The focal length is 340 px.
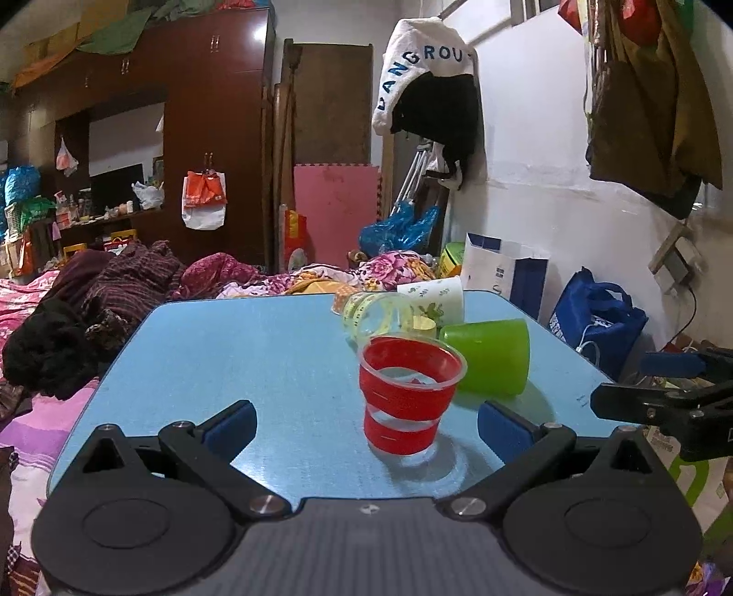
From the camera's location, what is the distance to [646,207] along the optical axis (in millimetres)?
561

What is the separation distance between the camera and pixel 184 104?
1871 millimetres

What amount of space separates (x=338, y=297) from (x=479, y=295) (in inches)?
10.52

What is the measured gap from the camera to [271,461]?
0.765ft

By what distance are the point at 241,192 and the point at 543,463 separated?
8.486 ft

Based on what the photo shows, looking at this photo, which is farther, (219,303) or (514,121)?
(514,121)

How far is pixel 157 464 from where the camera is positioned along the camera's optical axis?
8.1 cm

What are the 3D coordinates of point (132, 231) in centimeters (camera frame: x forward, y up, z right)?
(216.5, 75.7, -185.6)

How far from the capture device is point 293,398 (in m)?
0.30

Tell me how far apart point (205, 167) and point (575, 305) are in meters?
2.47

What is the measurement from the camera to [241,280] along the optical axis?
4.388 feet

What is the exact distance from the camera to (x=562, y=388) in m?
0.33

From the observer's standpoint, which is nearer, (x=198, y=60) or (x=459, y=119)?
(x=459, y=119)

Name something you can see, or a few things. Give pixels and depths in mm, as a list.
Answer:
- red cup (408, 399): 214 mm
- green cup (490, 355): 306 mm

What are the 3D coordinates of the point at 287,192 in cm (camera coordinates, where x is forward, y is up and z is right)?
(260.7, 110.5, -65.3)

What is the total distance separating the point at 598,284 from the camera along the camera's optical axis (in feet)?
2.33

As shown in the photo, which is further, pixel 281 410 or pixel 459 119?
pixel 459 119

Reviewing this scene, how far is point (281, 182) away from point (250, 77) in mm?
927
